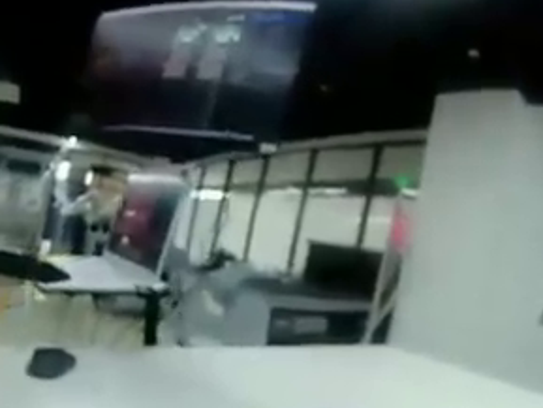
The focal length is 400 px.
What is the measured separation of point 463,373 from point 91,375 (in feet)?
3.189

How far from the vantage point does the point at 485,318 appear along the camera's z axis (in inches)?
101.06

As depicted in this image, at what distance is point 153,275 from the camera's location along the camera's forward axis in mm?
765

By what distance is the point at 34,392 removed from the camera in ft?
1.436

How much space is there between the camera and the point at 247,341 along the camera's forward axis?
7.929 feet

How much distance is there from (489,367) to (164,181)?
2700 mm

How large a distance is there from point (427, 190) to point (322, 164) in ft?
5.986

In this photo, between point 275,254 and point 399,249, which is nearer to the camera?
point 399,249

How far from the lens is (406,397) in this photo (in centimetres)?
68.4

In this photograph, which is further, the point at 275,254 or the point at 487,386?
the point at 275,254

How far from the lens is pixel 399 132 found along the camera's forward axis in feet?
12.929

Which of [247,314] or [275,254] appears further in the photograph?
[275,254]

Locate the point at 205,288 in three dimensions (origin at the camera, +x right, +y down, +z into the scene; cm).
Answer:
(-46.1, 56.2, 269.7)

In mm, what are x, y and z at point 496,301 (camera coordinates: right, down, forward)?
(1652, 672, 2542)

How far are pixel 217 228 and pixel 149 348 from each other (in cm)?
501.0

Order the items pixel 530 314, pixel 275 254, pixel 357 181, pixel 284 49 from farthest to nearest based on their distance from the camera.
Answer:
pixel 275 254 → pixel 357 181 → pixel 530 314 → pixel 284 49

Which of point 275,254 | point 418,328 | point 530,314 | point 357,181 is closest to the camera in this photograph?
point 530,314

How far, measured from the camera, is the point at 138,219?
0.901m

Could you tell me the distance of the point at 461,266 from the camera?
2823 millimetres

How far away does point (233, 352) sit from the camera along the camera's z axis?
844 millimetres

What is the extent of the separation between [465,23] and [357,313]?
91.21 inches

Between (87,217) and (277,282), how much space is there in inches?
113.49

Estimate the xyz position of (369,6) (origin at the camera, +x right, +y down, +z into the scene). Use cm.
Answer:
(61.4, -148.6, 263.4)
